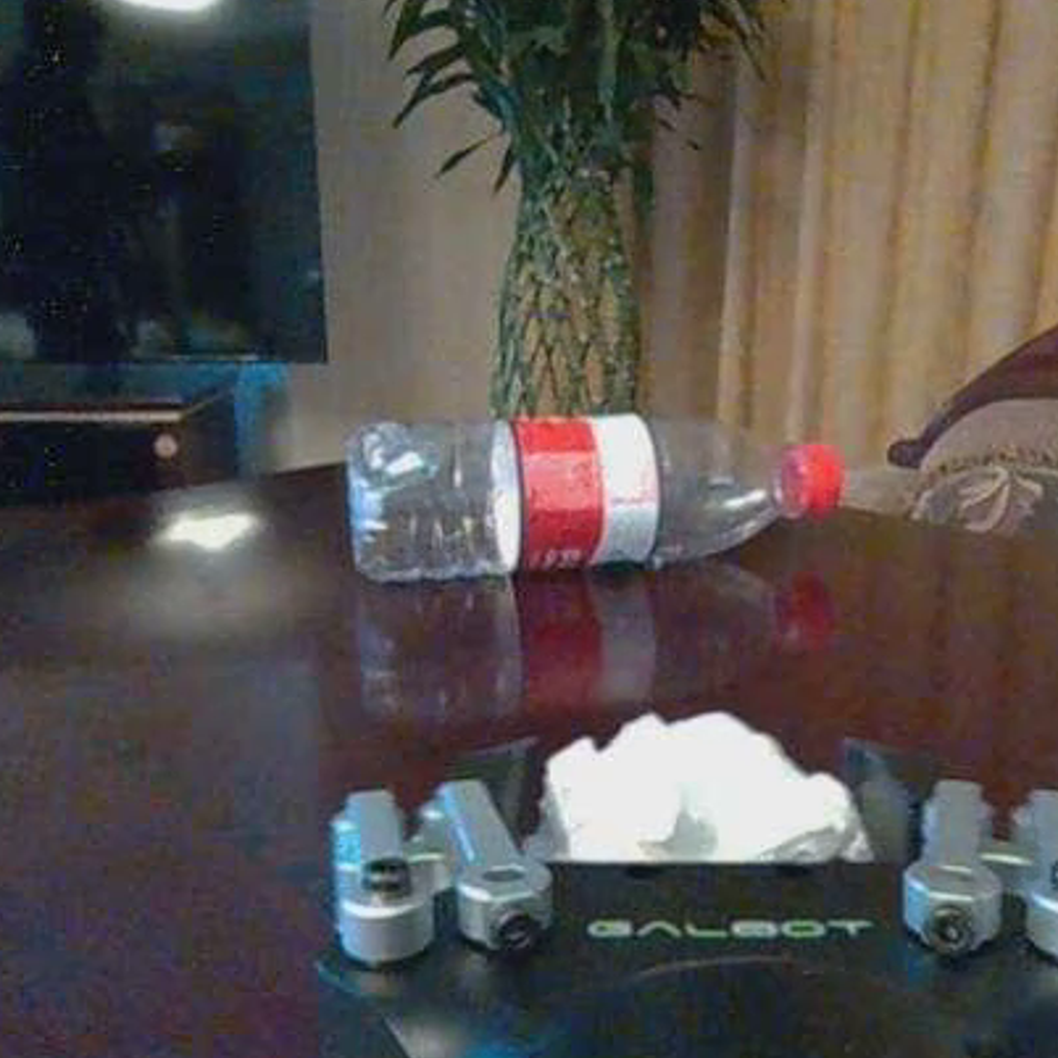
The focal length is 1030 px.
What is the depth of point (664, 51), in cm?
196.1
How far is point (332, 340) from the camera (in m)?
2.593
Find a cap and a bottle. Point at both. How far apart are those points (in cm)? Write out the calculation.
Cap: pixel (809, 475), depth ≈ 45.1 cm
Bottle: pixel (501, 496), depth ≈ 39.3 cm
Gap in the image plane ≈ 12.7 cm
Depth gap = 45.1 − 39.3 = 5.8 cm
Total distance = √(gap in the image plane² + depth gap²) = √(12.7² + 5.8²) = 14.0 cm
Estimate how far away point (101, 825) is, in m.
0.244
